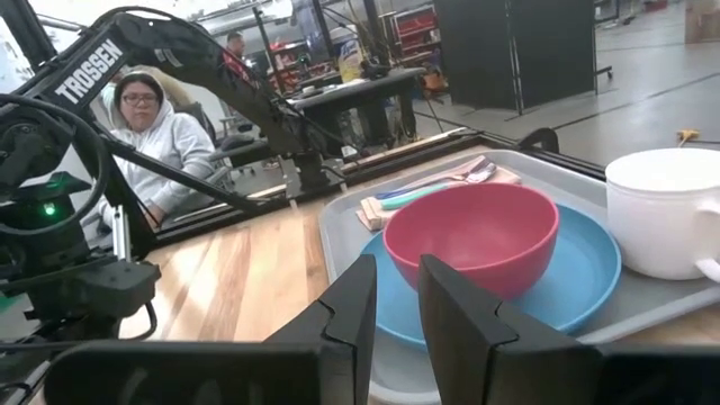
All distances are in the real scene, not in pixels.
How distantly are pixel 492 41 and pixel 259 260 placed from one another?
3.837 m

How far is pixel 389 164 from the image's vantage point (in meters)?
0.794

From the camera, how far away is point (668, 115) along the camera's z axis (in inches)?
109.76

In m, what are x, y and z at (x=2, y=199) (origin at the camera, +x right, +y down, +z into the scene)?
(-0.308, -0.004, 0.311)

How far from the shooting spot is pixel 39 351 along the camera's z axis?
0.998 feet

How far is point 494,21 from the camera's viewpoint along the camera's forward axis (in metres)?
3.544

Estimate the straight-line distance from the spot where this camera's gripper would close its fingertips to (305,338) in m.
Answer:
0.054

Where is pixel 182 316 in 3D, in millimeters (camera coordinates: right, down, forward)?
(-232, 147, 472)

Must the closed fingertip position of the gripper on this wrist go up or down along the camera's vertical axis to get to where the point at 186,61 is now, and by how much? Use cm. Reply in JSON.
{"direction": "up", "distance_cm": 21.2}

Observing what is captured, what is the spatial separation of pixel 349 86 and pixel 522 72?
298.2 cm

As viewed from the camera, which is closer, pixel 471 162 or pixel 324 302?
pixel 324 302

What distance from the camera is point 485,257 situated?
14.47 inches

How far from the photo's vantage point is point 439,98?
180.85 inches

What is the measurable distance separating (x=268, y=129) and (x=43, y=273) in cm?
40.0

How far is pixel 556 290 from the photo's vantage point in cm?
32.0

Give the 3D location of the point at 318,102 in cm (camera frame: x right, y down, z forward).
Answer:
(-13.8, -33.7, 121.2)

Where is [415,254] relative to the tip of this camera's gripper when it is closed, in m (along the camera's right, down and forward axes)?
(0.045, 0.032, 0.256)

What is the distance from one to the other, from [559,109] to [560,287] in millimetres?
3783

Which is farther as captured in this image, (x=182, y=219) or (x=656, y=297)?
(x=182, y=219)

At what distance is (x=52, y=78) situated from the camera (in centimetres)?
35.7

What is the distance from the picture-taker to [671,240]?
0.943ft

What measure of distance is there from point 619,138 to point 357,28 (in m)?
2.247

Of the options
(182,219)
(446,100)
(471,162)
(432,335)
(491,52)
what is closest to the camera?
(432,335)

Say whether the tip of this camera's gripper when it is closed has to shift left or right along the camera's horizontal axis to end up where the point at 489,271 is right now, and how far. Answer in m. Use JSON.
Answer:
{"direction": "right", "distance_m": 0.080}

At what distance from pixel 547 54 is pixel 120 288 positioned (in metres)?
4.079

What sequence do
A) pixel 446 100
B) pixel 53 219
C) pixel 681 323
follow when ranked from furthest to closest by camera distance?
1. pixel 446 100
2. pixel 53 219
3. pixel 681 323

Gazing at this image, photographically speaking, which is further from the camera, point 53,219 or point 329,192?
point 329,192
